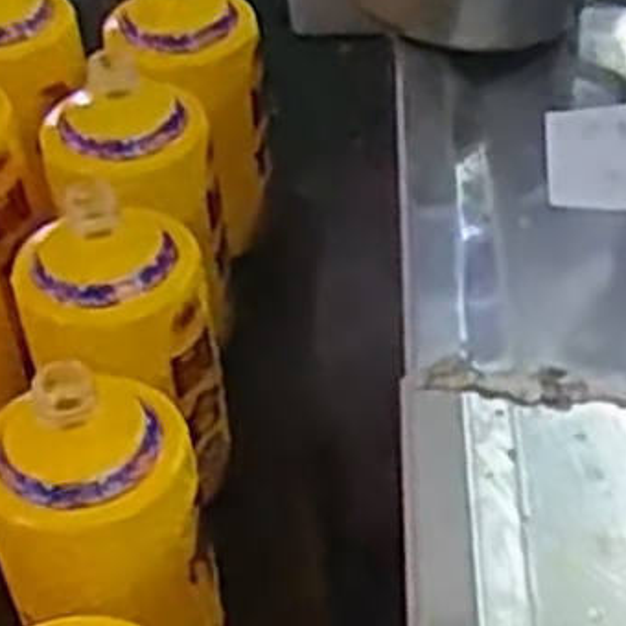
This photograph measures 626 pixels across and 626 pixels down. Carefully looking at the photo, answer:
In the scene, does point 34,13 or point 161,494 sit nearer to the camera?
point 161,494

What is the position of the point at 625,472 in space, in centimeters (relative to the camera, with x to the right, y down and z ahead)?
(11.9, 6.0, 50.1)

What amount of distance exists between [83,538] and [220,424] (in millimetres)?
164

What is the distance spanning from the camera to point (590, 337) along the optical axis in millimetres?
718

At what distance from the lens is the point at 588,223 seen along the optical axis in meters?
0.643

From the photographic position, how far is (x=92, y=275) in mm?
615

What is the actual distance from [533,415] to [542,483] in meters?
0.035

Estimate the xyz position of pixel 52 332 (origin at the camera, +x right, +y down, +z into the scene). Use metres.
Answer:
(-0.121, 0.010, 0.628)

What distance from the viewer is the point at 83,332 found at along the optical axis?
623mm

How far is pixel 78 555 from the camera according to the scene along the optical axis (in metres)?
0.530

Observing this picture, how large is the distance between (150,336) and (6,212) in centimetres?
15.6

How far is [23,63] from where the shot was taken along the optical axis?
30.67 inches

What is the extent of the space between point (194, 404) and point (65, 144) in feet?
0.559

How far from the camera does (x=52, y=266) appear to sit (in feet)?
2.049

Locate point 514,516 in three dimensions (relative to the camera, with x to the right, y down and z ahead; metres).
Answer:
(0.074, 0.074, 0.481)

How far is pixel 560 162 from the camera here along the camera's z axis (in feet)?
2.064

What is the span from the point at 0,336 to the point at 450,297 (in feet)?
0.793

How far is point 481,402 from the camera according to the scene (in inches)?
20.53

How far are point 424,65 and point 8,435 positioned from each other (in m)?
0.306
